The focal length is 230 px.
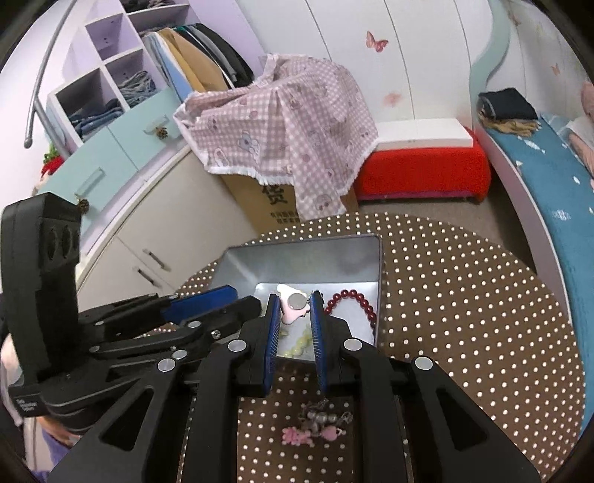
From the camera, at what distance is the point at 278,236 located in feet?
1.012

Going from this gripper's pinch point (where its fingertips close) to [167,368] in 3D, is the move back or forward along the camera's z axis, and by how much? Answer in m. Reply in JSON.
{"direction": "back", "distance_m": 0.066}

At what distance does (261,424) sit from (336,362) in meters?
0.146

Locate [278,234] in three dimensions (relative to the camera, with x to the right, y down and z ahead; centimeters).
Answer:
(-1.9, -1.8, 31.1)

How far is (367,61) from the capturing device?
900 mm

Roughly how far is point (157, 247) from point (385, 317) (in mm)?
771

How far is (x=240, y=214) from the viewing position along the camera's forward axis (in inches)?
42.77

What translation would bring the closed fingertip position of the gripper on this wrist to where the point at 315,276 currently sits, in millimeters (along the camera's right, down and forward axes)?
(21, -8, 92)

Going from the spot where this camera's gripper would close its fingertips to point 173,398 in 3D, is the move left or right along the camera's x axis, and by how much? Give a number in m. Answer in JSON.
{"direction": "left", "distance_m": 0.039}

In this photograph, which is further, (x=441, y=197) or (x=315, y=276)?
(x=441, y=197)

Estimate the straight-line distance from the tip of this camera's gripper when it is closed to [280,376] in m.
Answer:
0.095

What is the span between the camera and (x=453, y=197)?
1005mm

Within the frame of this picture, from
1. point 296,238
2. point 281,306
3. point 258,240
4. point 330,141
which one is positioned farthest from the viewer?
point 330,141

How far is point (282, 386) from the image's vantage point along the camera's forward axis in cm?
17.5

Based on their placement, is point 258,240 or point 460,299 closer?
point 460,299

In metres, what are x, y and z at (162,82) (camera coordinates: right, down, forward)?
(-0.603, -0.765, 0.729)

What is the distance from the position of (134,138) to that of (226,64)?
65.0 cm

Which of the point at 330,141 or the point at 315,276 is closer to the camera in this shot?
the point at 315,276

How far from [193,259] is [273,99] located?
0.651m

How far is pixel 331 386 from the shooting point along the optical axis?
0.213ft

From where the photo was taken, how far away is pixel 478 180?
2.812 feet

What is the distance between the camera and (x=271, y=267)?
22.5cm

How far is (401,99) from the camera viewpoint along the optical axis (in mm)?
1011

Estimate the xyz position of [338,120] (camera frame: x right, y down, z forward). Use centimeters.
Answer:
(18.1, -50.4, 80.3)

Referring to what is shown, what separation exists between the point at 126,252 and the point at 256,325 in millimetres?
733

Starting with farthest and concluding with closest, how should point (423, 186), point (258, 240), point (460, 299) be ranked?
point (423, 186)
point (258, 240)
point (460, 299)

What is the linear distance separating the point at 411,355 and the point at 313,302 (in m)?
0.109
